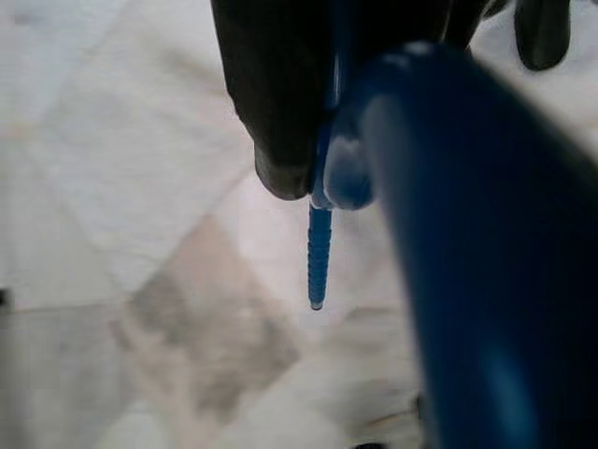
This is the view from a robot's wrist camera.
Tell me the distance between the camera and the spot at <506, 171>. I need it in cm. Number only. 7.0
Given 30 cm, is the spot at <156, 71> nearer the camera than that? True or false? false
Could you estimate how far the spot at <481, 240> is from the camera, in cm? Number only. 6.7
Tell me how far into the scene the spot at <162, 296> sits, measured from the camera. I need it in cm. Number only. 69.3
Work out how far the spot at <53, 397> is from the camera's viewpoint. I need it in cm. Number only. 81.2
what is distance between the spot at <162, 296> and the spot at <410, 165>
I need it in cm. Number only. 69.4
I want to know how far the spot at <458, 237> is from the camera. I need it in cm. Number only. 6.9
